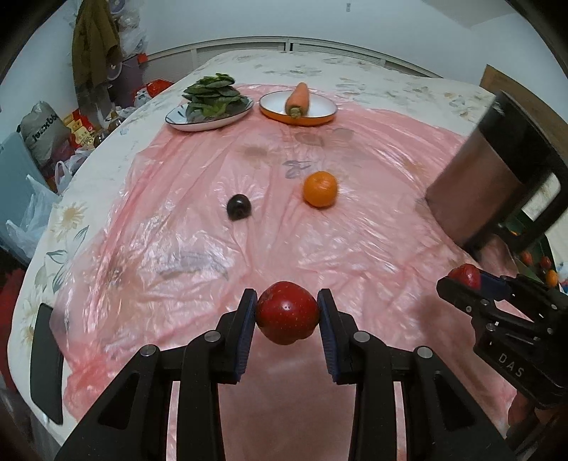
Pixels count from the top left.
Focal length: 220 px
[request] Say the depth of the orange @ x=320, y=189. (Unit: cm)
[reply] 24.5
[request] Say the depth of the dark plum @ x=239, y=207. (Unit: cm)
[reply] 23.2
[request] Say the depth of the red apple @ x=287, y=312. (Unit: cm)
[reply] 9.8
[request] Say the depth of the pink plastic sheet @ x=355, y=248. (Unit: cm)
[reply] 22.6
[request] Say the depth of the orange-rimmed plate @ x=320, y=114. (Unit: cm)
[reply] 40.3
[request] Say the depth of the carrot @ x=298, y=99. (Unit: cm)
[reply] 36.0
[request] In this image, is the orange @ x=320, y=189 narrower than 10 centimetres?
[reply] Yes
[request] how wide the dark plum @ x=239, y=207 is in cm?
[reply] 2.8
